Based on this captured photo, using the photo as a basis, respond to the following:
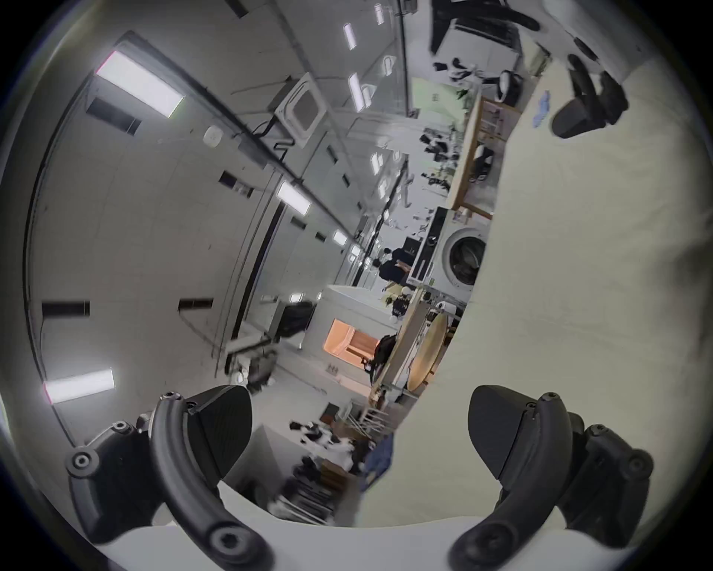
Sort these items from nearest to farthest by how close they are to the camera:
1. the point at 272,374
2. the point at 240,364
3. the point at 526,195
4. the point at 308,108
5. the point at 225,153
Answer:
the point at 526,195
the point at 308,108
the point at 225,153
the point at 240,364
the point at 272,374

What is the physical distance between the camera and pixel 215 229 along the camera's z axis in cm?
432.8

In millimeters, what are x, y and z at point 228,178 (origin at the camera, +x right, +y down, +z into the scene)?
(-3061, -2565, 4055)

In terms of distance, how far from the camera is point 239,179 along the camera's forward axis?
434.4 cm

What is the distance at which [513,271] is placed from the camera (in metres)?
0.532

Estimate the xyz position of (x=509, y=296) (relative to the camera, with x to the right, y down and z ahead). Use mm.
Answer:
(440, 29, 508)

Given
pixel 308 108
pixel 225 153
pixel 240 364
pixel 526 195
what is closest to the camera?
pixel 526 195

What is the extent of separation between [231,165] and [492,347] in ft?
18.565

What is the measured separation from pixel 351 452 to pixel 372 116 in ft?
29.586

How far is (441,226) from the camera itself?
1376 millimetres

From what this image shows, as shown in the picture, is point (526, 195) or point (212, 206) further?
point (212, 206)

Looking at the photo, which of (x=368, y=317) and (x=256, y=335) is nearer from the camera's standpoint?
(x=256, y=335)

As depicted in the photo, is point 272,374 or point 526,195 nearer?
point 526,195

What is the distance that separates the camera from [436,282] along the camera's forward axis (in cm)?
137.1

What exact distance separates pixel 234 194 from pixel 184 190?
141.1 centimetres

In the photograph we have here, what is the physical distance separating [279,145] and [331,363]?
6121 mm

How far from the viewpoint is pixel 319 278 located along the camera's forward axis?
10.003 metres

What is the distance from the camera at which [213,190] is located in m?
3.819

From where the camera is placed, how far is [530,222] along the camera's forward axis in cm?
48.7

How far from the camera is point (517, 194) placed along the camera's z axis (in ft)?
2.080

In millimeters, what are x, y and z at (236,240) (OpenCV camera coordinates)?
(-3266, -1245, 5090)

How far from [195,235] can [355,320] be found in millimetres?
5019

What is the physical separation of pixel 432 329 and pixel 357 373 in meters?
4.986
